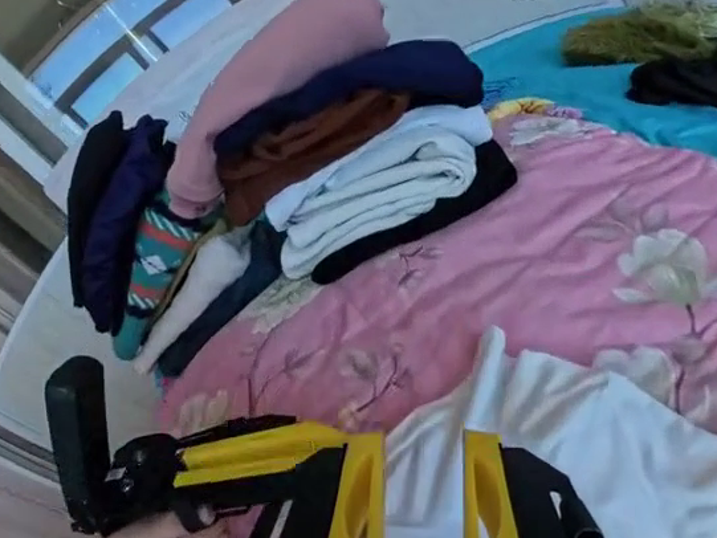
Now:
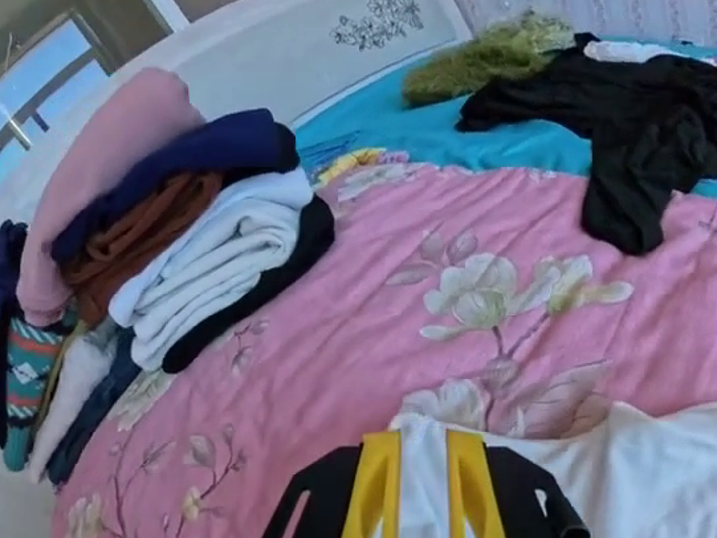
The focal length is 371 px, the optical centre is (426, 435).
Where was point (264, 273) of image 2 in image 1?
[439, 201]
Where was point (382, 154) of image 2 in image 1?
[550, 106]
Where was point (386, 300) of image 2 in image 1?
[576, 253]
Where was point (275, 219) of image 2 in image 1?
[457, 150]
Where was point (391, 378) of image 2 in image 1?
[585, 330]
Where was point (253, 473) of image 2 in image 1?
[426, 392]
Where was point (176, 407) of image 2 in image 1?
[326, 318]
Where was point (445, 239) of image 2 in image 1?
[635, 205]
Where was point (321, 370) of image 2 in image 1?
[507, 307]
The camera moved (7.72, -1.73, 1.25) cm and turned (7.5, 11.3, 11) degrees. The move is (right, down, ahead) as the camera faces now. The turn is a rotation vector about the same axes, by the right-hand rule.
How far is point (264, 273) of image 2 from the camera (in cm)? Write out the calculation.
Same point in image 1: (439, 201)
Lens distortion: too large to triangulate
Estimated depth ≈ 37.4 cm
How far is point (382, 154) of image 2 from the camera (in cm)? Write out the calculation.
Same point in image 1: (550, 106)
Lens distortion: too large to triangulate
Estimated depth ≈ 49.4 cm
